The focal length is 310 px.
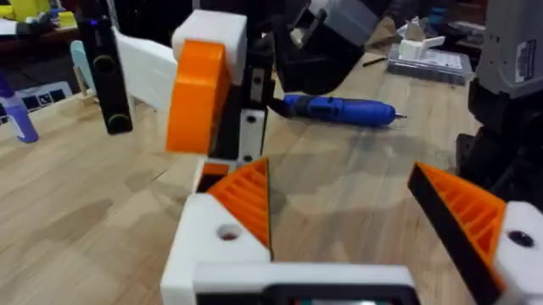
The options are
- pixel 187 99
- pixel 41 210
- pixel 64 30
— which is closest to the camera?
pixel 187 99

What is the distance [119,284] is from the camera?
0.30 meters

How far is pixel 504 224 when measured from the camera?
0.13m

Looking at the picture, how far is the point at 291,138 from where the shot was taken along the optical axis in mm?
528

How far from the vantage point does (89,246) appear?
0.34 m

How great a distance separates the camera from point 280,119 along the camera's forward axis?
22.73 inches

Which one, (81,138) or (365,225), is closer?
(365,225)

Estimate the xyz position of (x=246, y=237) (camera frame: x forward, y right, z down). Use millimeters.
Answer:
(144, -11, 38)

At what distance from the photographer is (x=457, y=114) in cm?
62.9

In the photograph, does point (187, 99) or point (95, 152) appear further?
point (95, 152)

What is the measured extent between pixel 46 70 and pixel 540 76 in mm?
1801

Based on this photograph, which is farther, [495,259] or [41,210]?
[41,210]

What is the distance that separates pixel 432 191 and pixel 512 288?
0.06m

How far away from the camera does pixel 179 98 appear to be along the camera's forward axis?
0.14 meters

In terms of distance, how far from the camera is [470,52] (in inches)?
42.24

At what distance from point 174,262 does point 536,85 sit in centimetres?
38.9

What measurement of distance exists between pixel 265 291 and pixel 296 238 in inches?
9.90

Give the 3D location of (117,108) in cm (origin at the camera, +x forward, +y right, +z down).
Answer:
(30.6, -15.0, -4.7)

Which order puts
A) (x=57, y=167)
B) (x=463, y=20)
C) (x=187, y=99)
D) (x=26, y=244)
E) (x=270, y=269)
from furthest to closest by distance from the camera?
(x=463, y=20) → (x=57, y=167) → (x=26, y=244) → (x=187, y=99) → (x=270, y=269)

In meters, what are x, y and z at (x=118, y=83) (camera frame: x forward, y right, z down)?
(0.294, -0.144, -0.069)

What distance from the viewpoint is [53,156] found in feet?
1.51

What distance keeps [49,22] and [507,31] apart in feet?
5.13
